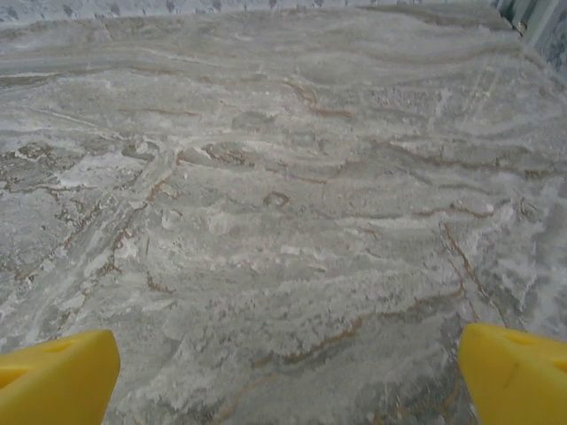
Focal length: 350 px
Of the surface at (x=349, y=405) and the surface at (x=322, y=22), nearest the camera position is the surface at (x=349, y=405).
Of the surface at (x=339, y=311) and the surface at (x=42, y=149), the one in front from the camera's view is the surface at (x=339, y=311).
The photo places the surface at (x=161, y=299) at a depth of 16.8 cm.
